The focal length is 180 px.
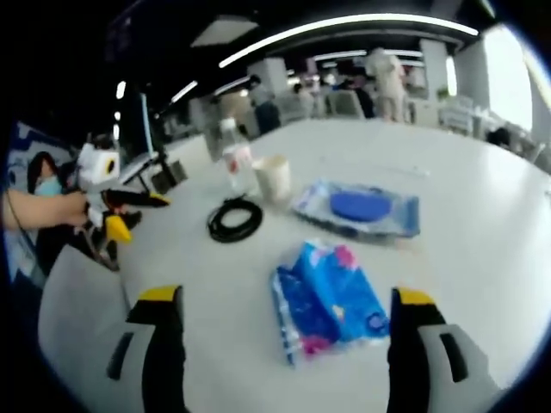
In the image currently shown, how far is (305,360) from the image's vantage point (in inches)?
5.14

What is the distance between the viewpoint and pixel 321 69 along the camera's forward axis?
12.819ft

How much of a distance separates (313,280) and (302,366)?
94 millimetres

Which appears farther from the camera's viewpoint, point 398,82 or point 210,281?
point 398,82

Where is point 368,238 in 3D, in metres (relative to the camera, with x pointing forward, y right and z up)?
(0.241, 0.121, -0.042)

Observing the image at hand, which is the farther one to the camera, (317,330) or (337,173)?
(337,173)

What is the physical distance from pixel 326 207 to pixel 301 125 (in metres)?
0.797

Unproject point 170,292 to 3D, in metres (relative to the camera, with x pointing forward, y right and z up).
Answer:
(0.081, -0.065, -0.048)

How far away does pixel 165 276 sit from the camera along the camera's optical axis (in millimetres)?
255

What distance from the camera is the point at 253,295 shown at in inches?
8.22

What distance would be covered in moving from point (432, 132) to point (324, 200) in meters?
0.753

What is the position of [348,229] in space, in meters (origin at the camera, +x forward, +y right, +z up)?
(0.265, 0.097, -0.030)

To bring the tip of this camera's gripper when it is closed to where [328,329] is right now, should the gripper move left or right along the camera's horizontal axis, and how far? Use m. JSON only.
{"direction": "right", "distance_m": 0.029}

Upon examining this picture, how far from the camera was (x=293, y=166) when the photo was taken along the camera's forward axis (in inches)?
19.58

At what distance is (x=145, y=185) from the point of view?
4.465ft

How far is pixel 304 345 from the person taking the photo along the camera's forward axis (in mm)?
142

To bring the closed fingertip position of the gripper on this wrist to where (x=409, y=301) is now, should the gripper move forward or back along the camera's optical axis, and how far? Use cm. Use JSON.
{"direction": "back", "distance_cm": 5.3}

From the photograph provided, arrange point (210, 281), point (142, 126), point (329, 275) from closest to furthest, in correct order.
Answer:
point (329, 275)
point (210, 281)
point (142, 126)

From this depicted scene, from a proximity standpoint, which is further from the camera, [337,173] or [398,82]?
[398,82]

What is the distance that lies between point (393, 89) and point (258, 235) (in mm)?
2537

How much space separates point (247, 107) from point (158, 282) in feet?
16.523

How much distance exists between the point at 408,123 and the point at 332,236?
2914 mm

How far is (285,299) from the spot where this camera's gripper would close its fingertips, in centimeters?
7.9

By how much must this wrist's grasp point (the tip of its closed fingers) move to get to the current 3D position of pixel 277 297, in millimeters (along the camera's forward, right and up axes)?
(69, -19, -47)

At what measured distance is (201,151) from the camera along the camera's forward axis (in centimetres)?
189.8

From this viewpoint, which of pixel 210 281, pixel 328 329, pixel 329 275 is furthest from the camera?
pixel 210 281

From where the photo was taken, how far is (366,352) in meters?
0.124
